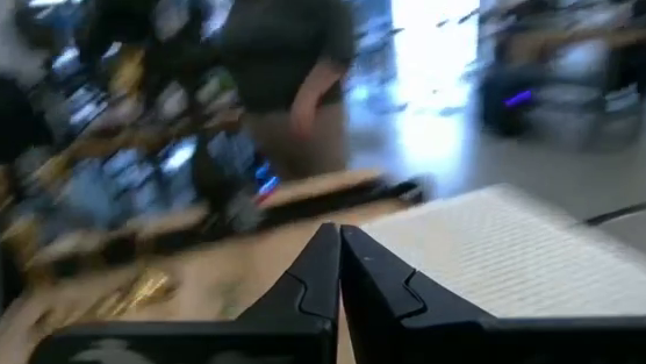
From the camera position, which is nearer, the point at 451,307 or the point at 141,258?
the point at 451,307

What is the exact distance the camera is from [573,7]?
305.8 centimetres

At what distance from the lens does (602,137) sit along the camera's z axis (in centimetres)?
310.2

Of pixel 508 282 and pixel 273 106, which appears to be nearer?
pixel 508 282

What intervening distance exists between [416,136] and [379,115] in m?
0.870

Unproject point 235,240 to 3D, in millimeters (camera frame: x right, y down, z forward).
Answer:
(-170, 111, 723)

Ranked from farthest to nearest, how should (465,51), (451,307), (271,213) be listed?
1. (465,51)
2. (271,213)
3. (451,307)

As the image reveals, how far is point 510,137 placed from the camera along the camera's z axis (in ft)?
11.056

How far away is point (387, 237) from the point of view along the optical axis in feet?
1.419

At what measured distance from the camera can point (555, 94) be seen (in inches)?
123.35

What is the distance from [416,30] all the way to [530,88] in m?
1.811

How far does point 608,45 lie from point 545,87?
561mm

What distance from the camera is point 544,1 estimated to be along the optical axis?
321.5 centimetres

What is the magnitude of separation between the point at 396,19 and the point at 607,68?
2.491 meters

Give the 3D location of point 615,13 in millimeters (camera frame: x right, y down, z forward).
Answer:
(2186, -1261, 2850)

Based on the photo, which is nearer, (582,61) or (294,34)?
(294,34)

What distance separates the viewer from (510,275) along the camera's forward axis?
0.354 metres

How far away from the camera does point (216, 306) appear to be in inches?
21.91

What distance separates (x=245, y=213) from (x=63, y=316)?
1.108 feet

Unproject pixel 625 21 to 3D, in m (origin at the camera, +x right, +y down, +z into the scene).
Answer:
(2.231, -1.183, 2.813)

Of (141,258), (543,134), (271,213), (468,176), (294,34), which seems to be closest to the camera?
(141,258)

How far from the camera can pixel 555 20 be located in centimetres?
316.0

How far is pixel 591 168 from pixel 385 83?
2.730m
